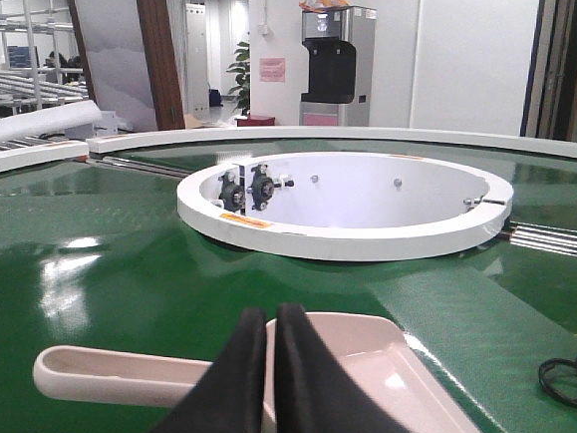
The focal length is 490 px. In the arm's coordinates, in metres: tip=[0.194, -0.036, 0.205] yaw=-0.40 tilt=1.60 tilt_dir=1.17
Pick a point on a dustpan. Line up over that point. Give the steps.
Dustpan: pixel (393, 372)
Going straight down, the gripper lands: below the image
Error right in the image: about 0.103 m
Error up in the image: about 0.234 m
Image right, in the arm's axes = (cos(yaw), sin(yaw)) = (cos(-0.40), sin(-0.40)) = (0.921, -0.389)
Image up, in the arm's axes = (-sin(yaw), cos(yaw)) = (0.389, 0.921)
Move = error right * image right + error up * image up = 0.103 * (0.921, -0.389) + 0.234 * (0.389, 0.921) = (0.186, 0.175) m
New position = tip + move = (0.194, -0.036) + (0.186, 0.175) = (0.380, 0.139) m
Length of the move = sqrt(0.186^2 + 0.175^2) = 0.255 m
Lined up before the move (within 0.02 m)? 0.255 >= 0.02, so no
